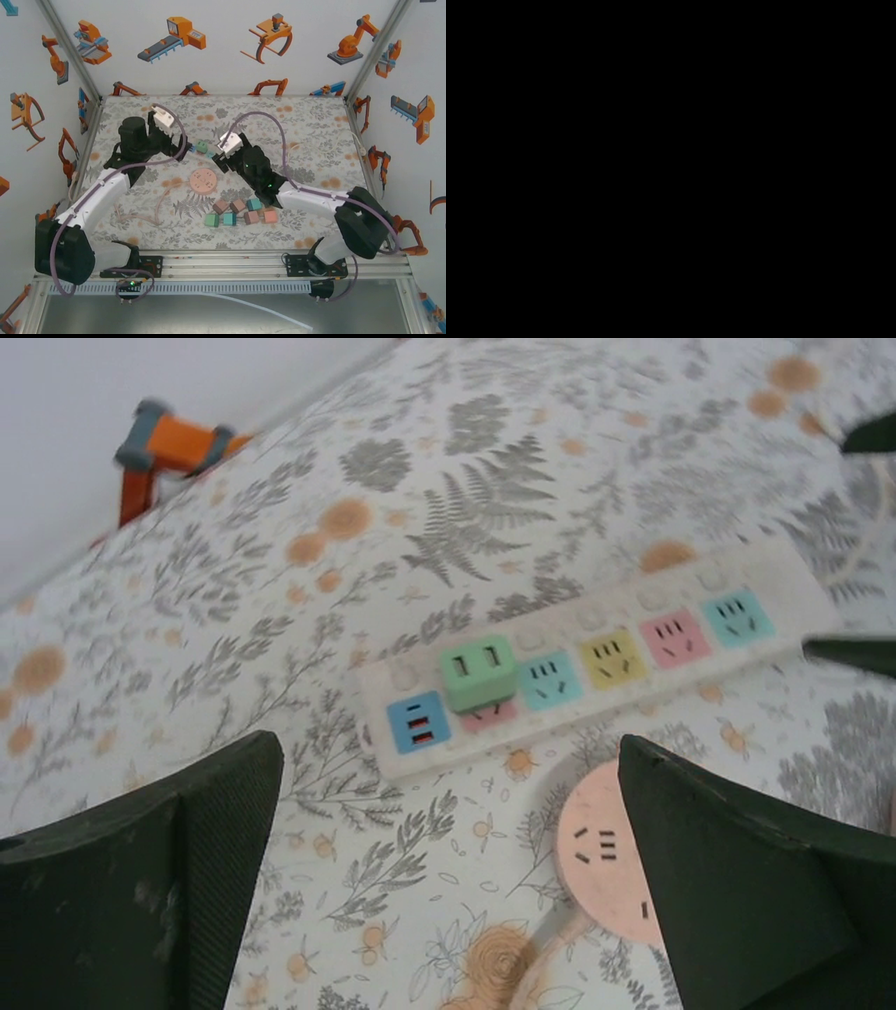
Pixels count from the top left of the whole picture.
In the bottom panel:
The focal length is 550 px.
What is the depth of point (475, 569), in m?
0.412
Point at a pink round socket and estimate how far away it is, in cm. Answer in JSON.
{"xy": [609, 849], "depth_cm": 30.1}
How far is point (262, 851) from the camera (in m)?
0.136
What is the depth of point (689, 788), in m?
0.103
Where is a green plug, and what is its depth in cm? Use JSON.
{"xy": [477, 674], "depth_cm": 29.8}
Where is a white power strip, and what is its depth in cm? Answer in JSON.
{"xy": [784, 583], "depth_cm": 34.7}
